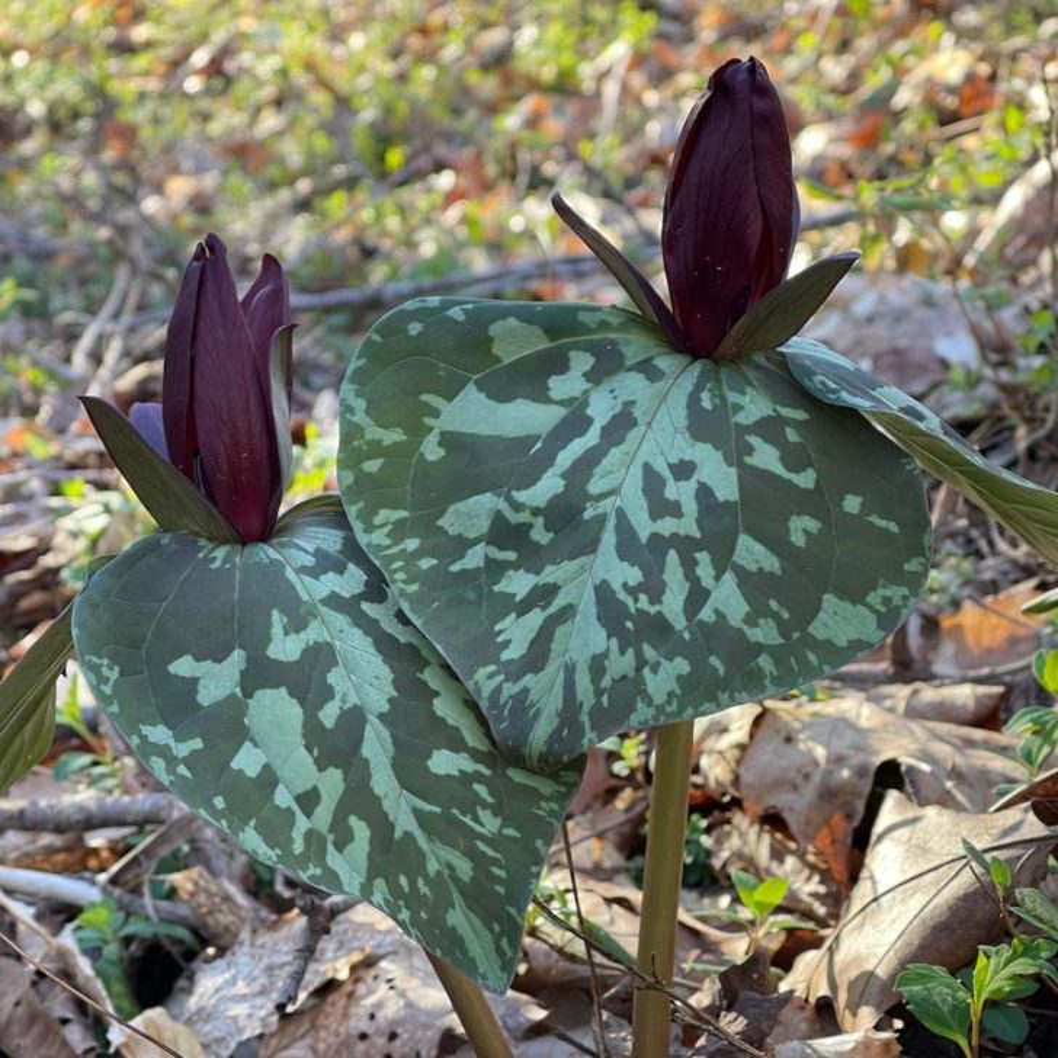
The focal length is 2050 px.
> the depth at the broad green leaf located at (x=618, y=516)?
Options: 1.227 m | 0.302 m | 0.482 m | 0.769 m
0.302 m
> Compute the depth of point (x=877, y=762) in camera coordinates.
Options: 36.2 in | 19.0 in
19.0 in
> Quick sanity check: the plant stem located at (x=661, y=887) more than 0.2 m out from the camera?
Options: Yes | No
Yes
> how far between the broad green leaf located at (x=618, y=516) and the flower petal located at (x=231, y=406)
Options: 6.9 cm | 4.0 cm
6.9 cm
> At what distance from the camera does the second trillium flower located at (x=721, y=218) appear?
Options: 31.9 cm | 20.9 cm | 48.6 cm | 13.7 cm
31.9 cm
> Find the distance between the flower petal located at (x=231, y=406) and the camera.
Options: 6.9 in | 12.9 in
12.9 in
